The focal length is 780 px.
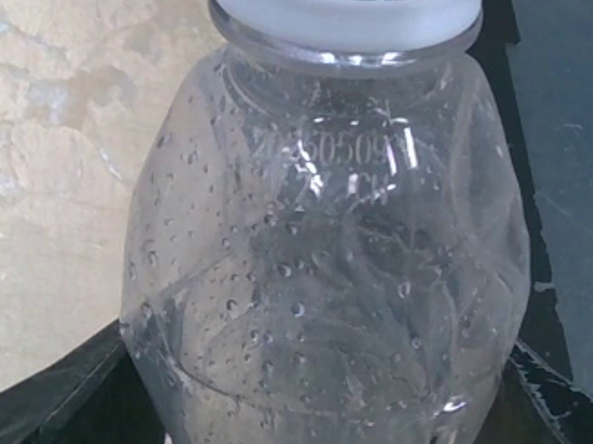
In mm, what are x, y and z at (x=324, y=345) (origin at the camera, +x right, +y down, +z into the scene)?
(4, 15, 95)

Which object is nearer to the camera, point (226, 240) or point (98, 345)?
point (226, 240)

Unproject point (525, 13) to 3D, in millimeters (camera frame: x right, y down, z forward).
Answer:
(136, -124, 451)

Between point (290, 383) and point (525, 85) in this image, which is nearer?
point (290, 383)

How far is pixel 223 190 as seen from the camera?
0.091m

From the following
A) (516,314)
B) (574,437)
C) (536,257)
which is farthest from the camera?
(536,257)

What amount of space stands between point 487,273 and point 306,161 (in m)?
0.029

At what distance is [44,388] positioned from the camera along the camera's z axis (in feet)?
0.341

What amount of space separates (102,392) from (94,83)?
0.925ft

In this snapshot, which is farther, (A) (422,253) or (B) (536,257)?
(B) (536,257)

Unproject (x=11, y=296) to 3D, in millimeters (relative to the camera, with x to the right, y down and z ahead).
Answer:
(-112, 30, 320)

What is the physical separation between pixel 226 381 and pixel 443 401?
2.8 centimetres

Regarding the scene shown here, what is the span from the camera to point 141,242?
0.338 ft

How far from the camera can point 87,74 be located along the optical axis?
0.365 metres

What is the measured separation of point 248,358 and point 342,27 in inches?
1.67

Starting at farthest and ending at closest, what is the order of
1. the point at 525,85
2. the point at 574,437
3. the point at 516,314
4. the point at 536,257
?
1. the point at 525,85
2. the point at 536,257
3. the point at 516,314
4. the point at 574,437

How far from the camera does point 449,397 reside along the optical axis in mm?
102

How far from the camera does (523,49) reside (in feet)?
1.443

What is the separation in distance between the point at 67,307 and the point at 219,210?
0.250 meters

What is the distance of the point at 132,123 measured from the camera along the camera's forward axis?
0.362 metres

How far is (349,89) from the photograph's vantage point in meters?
0.082

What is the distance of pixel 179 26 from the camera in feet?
1.275

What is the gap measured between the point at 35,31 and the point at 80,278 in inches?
4.76
